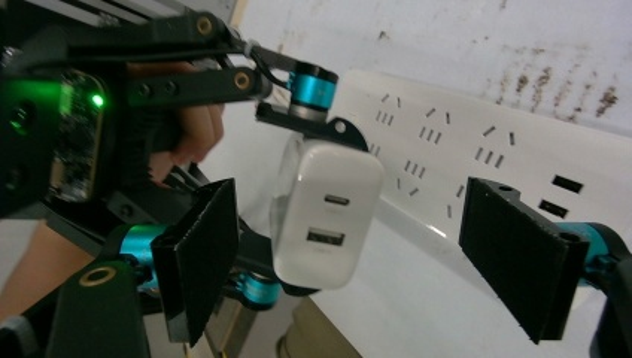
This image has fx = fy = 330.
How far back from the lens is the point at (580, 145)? Somewhere near 6.2 inches.
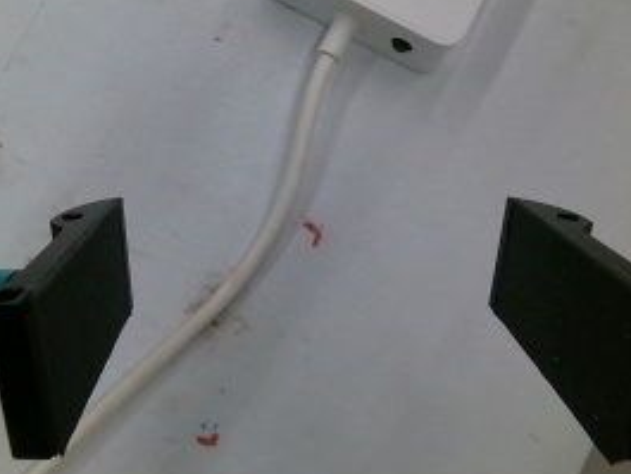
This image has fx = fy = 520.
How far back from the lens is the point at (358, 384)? Somewhere near 8.7 inches.
